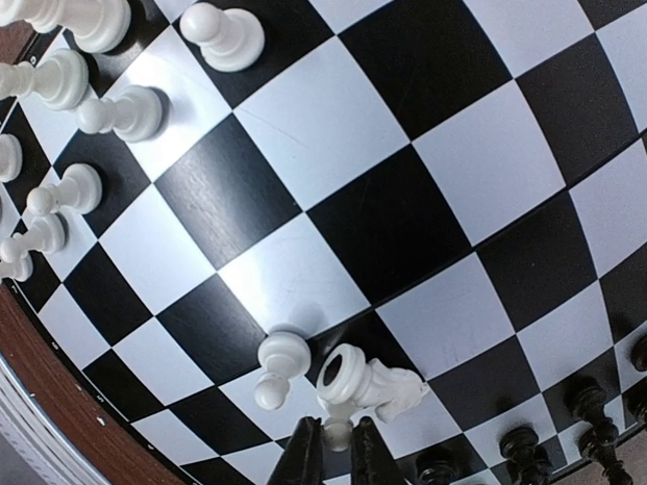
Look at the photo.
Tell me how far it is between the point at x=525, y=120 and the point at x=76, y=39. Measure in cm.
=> 12.2
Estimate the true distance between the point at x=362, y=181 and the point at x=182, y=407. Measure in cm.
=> 10.8
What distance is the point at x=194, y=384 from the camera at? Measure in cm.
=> 11.5
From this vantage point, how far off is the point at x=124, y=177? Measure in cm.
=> 9.2
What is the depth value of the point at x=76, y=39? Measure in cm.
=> 7.0
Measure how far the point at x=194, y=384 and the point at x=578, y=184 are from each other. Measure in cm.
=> 13.8
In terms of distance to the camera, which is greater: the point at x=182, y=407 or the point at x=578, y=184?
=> point at x=182, y=407
